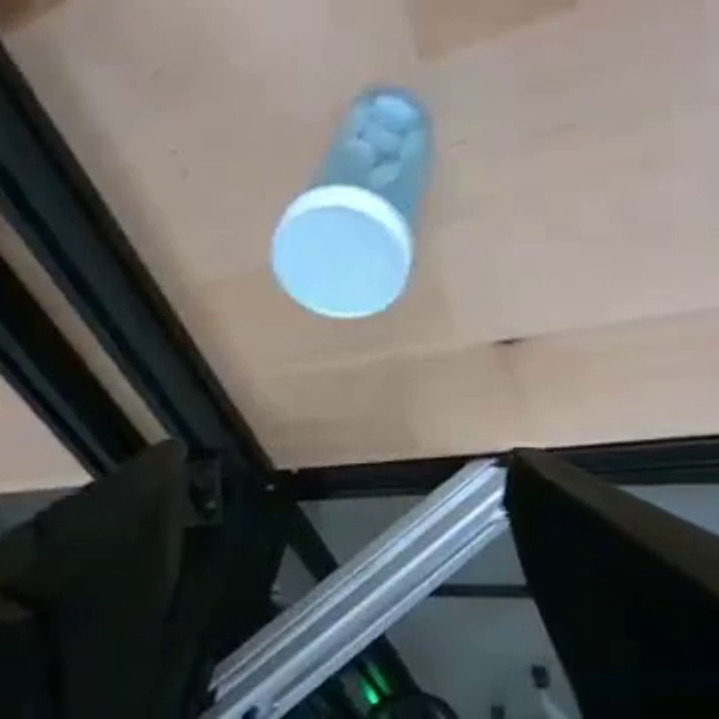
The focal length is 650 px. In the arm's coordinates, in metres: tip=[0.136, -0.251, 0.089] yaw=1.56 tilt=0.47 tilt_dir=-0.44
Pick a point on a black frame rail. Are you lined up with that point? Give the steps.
Black frame rail: at (86, 286)
Going straight down, the gripper lands at: (404, 191)
Gap right in the image ≈ -0.097 m
Gap up in the image ≈ -0.036 m
Image right, in the arm's axes = (cos(yaw), sin(yaw)) = (cos(1.56), sin(1.56)) = (0.011, 1.000)
Image up, in the arm's axes = (-sin(yaw), cos(yaw)) = (-1.000, 0.011)
Move = gap right × image right + gap up × image up = -0.097 × (0.011, 1.000) + (-0.036) × (-1.000, 0.011) = (0.035, -0.097) m
Goal = tip + move = (0.136, -0.251) + (0.035, -0.097) = (0.171, -0.348) m
Length of the move = √(0.035² + (-0.097)²) = 0.103 m
Lined up (within 0.02 m)? 0.103 ≥ 0.02, so no
